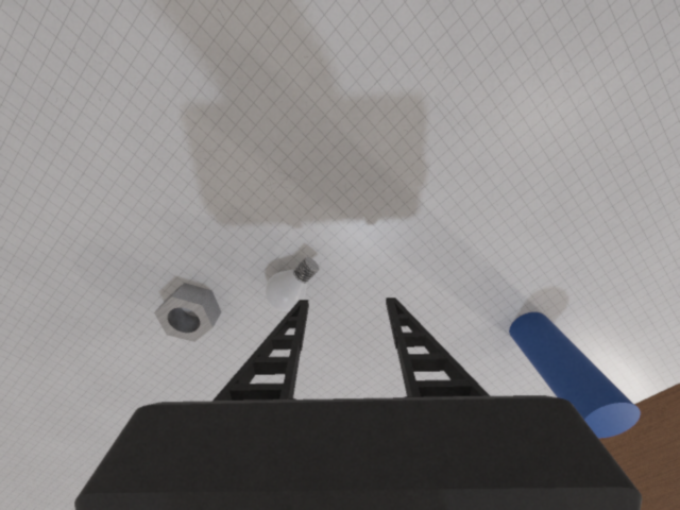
### Need the closer of the bulb at (x=290, y=285) and the nut at (x=184, y=320) to the camera. Reply in plain English.
The bulb is closer to the camera.

### For the cylinder at (x=573, y=375) and the spot at pixel (x=139, y=361), which is farther from the camera? Reply in plain English.
That would be the spot at pixel (x=139, y=361).

### If you measured from the camera, would the spot at pixel (x=111, y=333) or the spot at pixel (x=469, y=217) be closer? Reply in plain English.
It looks like the spot at pixel (x=469, y=217) is nearer.

### Which is closer to where the photo was taken from, the spot at pixel (x=313, y=388) or the spot at pixel (x=493, y=96)? Reply in plain English.
The nearer one is the spot at pixel (x=493, y=96).

### Now determine: the spot at pixel (x=50, y=430) or the spot at pixel (x=254, y=221), which is farther from the camera? Reply in plain English.
The spot at pixel (x=50, y=430) is farther.

### I'd like to know the distance between the spot at pixel (x=139, y=361) and the bulb at (x=290, y=285). In centimetres, please. Reply in plain English.
It comes to 18.1 centimeters.

### What is the distance between the cylinder at (x=573, y=375) and the nut at (x=184, y=320), measured point to point (centimetres)? Reply in plain English.
About 28.9 centimeters.

